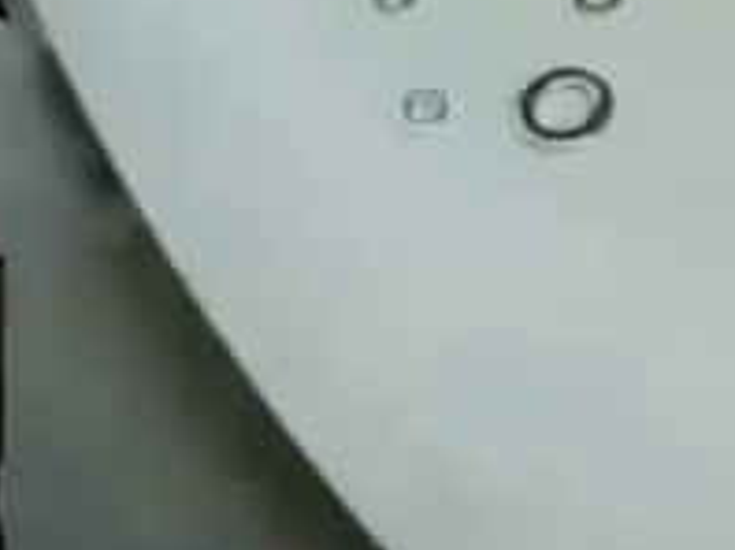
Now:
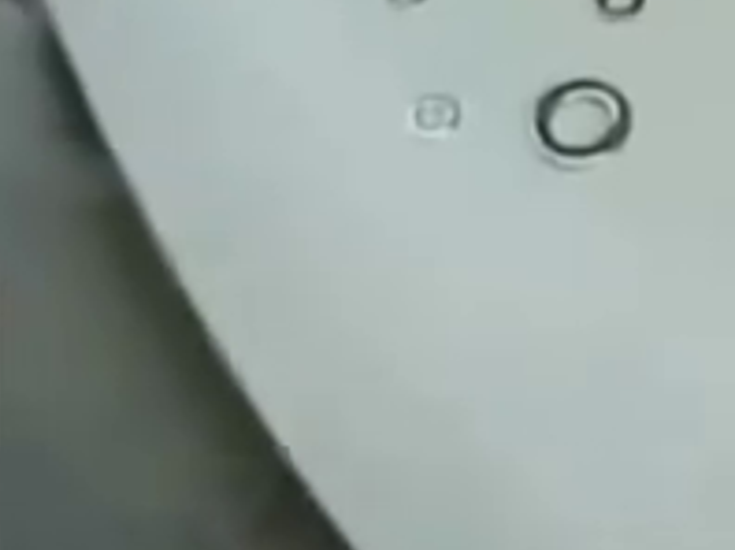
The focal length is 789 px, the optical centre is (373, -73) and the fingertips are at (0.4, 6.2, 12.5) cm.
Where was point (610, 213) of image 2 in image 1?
[593, 198]
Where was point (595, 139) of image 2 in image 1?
[579, 122]
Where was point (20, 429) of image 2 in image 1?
[30, 429]
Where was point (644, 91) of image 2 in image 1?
[623, 78]
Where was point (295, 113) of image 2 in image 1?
[284, 117]
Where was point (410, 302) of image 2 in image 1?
[399, 290]
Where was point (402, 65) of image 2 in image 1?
[390, 66]
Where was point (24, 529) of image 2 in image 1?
[34, 529]
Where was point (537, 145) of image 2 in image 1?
[522, 130]
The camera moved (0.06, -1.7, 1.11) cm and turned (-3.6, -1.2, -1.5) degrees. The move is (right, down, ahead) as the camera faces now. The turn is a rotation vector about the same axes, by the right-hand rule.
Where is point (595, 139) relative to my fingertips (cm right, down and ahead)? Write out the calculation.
In image 1: (579, 122)
Lens distortion: large, but it mostly cancels out here
Corrected for the turn = (579, 122) rotated by (3.6, 1.2, 1.5) degrees = (589, 77)
Parallax in y = 77 - 139 = -62 px
Pixels from centre = 77 - (-73) = 150 px
Depth = (focal length × move down - pixels from centre × move ahead) / parallax = (789 × (-1.7) - 150 × 1.11) / (-62) = (-1341.3 - 166.5) / (-62) = -1507.8 / (-62) = 24.3 cm
Right of the camera ≈ 7.3 cm
Down from the camera ≈ 6.9 cm
Offset = (right, down, depth) - fingertips = (7.3, 6.9, 24.3) - (0.4, 6.2, 12.5) = (6.9, 0.7, 11.8) cm
Is that point where the fingertips would close? no
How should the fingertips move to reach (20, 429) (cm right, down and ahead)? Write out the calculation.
In image 1: (30, 429)
Lens distortion: too large to triangulate
Depth by eye ≈ 20.8 cm
Right of the camera ≈ -12.0 cm
Down from the camera ≈ 17.0 cm
Offset = (right, down, depth) - fingertips = (-12.0, 17.0, 20.8) - (0.4, 6.2, 12.5) = (-12.4, 10.8, 8.3) cm
Is that point where the fingertips would close? no
